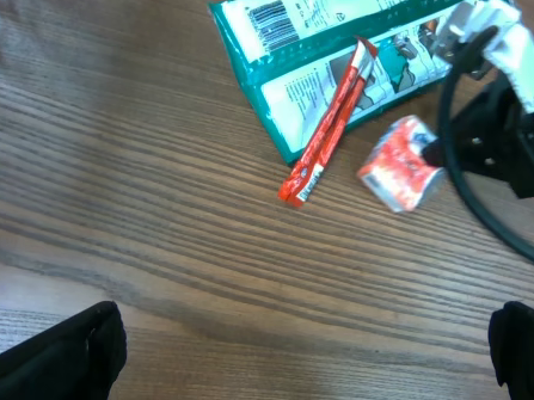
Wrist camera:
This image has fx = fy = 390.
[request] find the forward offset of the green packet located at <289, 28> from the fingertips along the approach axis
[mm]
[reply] 270 millimeters
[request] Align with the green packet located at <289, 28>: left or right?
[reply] left
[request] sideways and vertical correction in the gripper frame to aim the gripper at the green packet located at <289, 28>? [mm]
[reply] left: 19 millimeters, up: 49 millimeters
